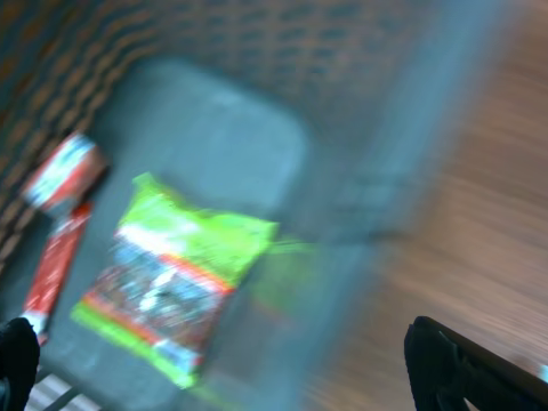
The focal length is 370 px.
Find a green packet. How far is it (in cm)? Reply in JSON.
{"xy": [185, 250], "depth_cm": 36.9}
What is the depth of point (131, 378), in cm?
36.9
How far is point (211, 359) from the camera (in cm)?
40.3
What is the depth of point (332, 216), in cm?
41.2
